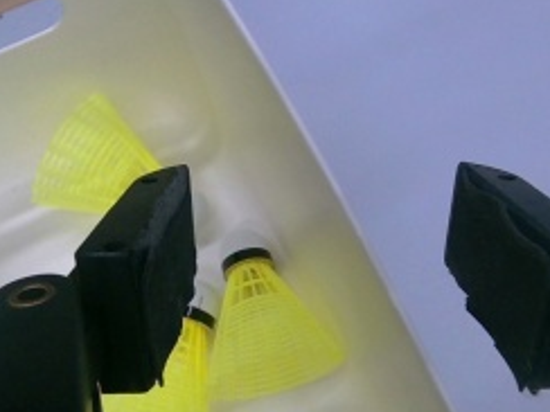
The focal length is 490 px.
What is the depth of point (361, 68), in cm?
30.5
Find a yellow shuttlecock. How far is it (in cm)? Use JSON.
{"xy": [98, 158], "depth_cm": 26.8}
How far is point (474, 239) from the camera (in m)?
0.098
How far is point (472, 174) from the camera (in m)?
0.101
